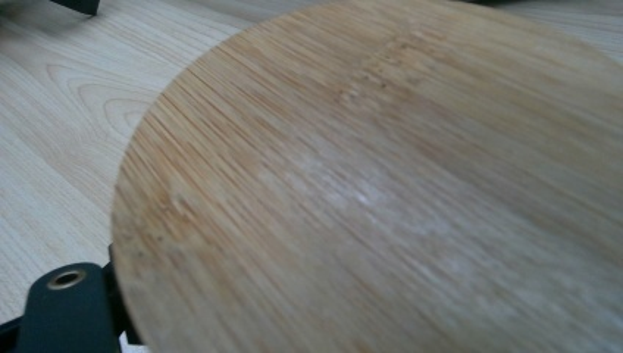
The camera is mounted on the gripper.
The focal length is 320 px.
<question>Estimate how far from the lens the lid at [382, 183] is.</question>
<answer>About 3.6 centimeters.</answer>
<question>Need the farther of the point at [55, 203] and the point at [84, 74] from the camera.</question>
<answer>The point at [84, 74].</answer>
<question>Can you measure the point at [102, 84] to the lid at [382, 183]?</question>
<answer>About 22.7 centimeters.</answer>
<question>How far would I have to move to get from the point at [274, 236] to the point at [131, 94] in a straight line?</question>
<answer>About 20.0 centimeters.</answer>
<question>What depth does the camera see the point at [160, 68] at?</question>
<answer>About 20.7 centimeters.</answer>
